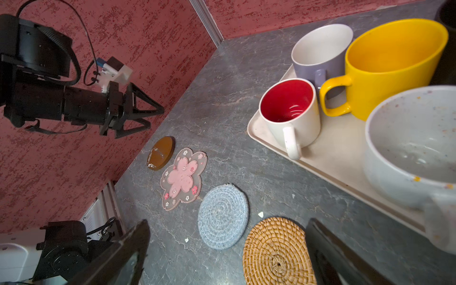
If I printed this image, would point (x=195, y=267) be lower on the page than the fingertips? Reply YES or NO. YES
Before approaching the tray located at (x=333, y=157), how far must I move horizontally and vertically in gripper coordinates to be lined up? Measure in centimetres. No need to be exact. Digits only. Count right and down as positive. (+17, +5)
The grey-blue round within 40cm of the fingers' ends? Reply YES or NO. YES
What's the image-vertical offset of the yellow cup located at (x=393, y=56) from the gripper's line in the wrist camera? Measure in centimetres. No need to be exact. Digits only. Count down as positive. -8
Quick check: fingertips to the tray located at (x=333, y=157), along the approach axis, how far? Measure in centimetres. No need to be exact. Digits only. 14
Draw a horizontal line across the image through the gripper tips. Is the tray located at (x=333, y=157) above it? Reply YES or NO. YES
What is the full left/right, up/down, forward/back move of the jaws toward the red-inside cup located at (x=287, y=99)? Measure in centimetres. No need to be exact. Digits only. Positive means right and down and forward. (+11, -2, +22)
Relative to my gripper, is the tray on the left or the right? right
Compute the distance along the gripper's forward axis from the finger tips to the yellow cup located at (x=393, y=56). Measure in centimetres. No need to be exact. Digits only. 18
